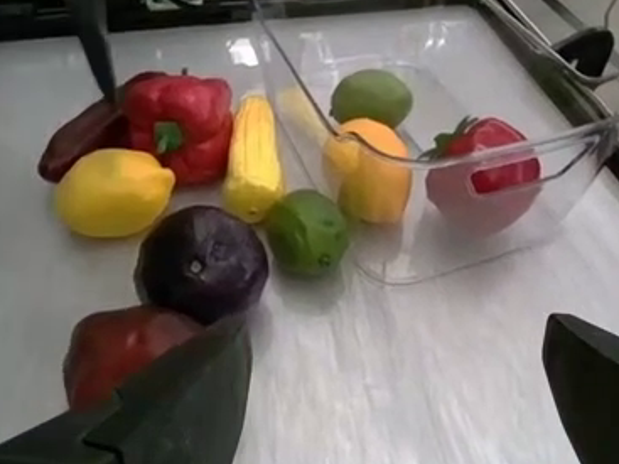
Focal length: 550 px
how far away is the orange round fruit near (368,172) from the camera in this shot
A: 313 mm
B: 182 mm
A

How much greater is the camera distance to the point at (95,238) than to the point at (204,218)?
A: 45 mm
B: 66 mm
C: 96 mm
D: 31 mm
B

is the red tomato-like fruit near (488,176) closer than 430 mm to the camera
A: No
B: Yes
B

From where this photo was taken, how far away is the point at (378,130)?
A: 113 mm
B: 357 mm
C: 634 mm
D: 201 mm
B

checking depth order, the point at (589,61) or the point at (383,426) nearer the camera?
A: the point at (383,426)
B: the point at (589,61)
A

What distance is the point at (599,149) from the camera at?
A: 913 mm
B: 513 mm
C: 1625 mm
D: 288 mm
D

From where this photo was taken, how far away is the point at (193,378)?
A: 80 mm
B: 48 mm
A

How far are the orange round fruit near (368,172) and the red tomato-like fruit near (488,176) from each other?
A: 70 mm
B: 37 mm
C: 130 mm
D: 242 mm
A

